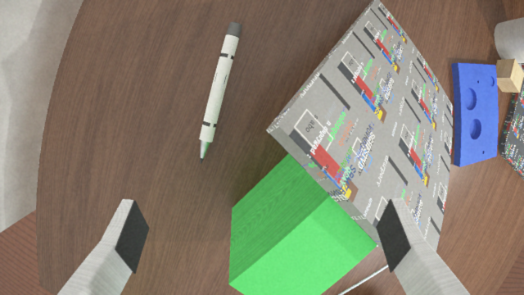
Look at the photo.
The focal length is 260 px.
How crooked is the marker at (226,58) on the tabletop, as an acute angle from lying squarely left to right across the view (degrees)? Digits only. 75
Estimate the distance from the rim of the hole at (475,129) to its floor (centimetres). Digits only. 1.1
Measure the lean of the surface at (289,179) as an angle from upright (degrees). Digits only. 0
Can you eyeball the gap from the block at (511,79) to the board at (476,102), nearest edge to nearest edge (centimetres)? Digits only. 0.6
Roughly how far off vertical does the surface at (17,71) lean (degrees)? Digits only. 0
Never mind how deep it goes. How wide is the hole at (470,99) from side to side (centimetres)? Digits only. 3.1
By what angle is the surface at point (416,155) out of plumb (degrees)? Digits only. 54
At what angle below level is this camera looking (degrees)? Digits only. 78
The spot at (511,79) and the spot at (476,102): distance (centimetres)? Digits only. 8.2
